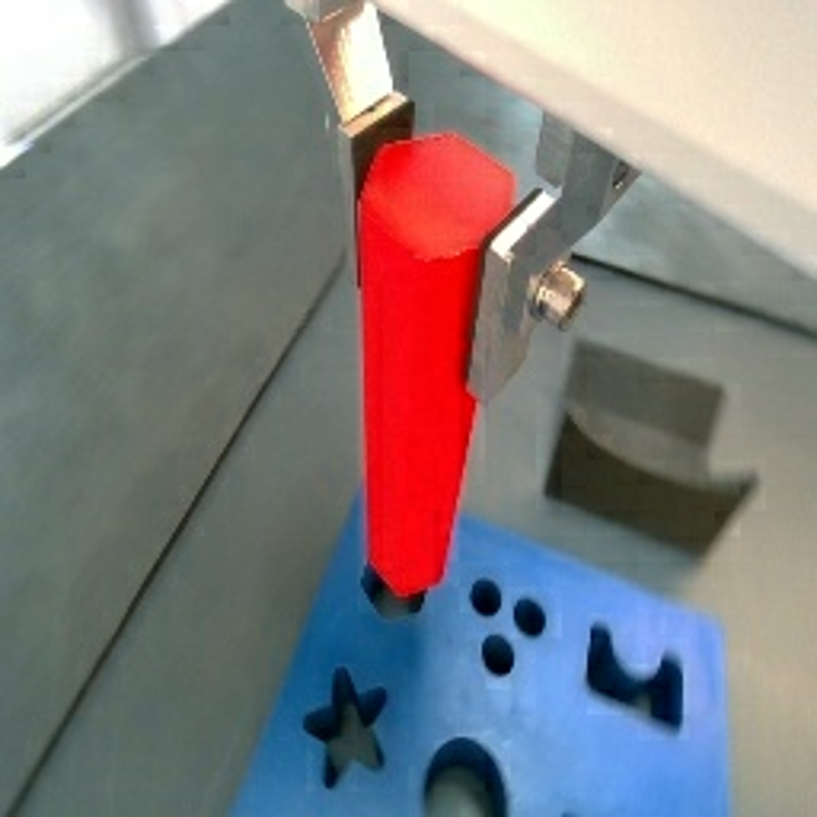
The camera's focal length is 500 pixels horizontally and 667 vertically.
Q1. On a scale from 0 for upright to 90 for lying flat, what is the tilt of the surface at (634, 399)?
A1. 31°

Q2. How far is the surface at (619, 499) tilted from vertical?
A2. 1°

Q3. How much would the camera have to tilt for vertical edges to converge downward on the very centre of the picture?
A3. 41°

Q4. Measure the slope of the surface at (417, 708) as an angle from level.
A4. 1°

